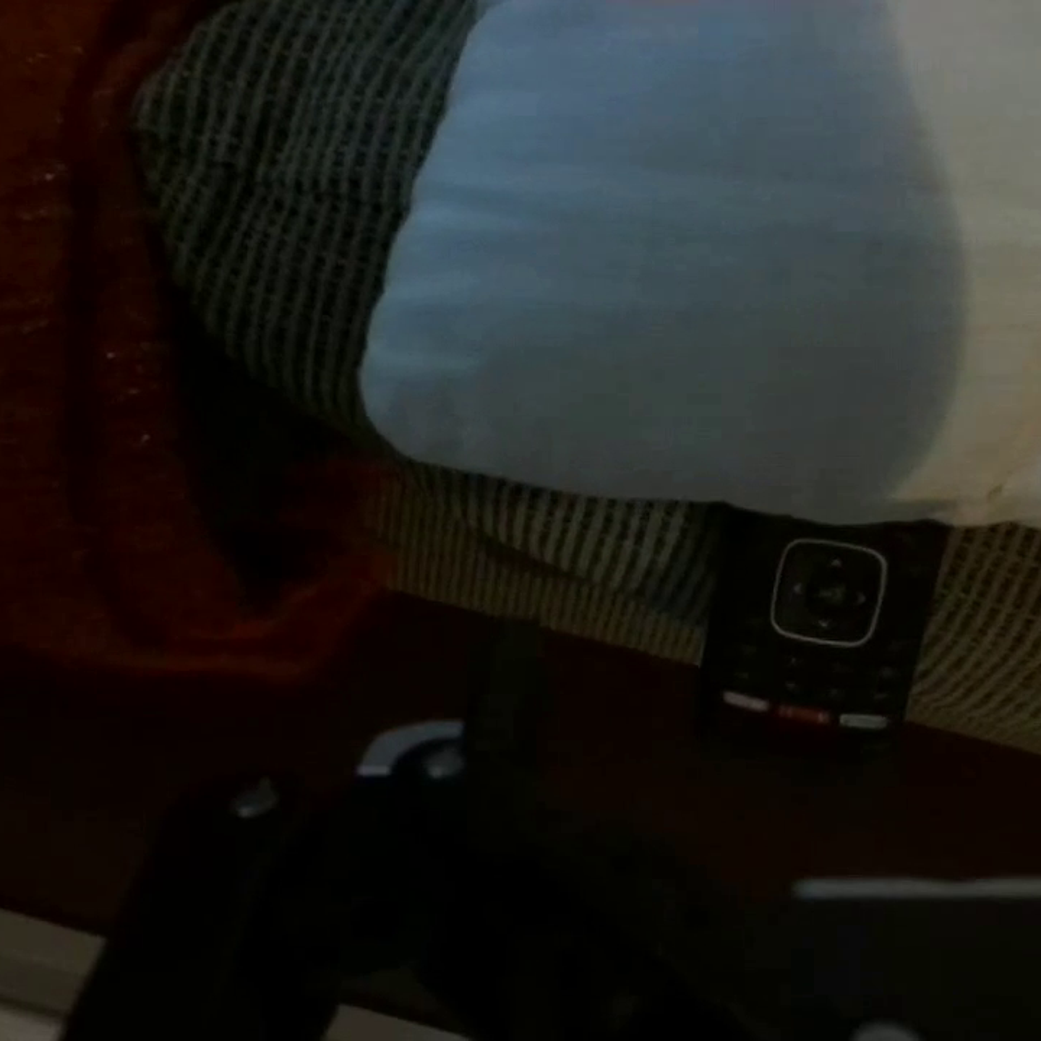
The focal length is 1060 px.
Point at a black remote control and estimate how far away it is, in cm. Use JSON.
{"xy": [824, 587], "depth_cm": 25.2}
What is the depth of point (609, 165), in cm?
17.2
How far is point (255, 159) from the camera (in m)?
0.258
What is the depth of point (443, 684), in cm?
49.6
